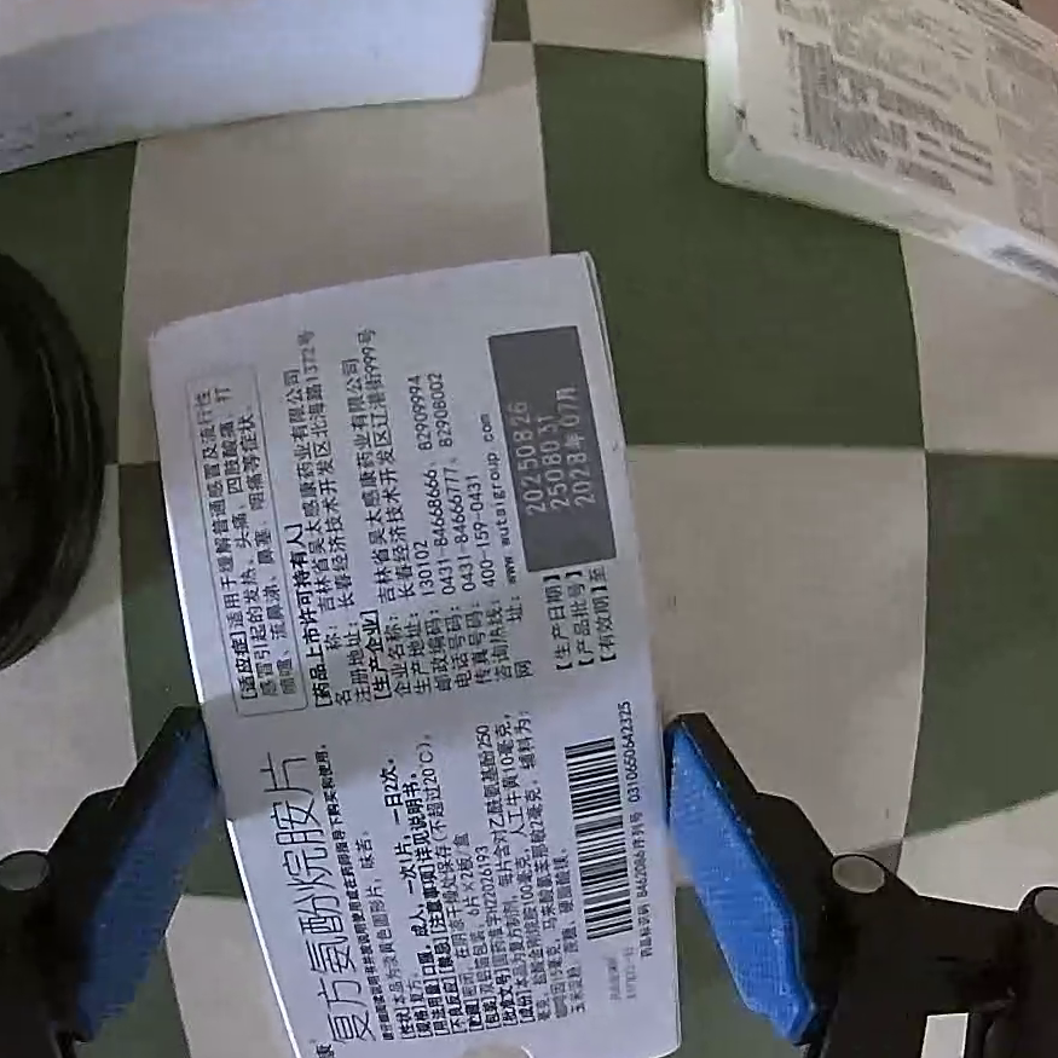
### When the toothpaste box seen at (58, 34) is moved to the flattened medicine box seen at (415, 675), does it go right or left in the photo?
Right

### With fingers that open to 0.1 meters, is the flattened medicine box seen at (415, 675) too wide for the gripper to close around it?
No

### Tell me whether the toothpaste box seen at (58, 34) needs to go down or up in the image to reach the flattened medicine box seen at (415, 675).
Down

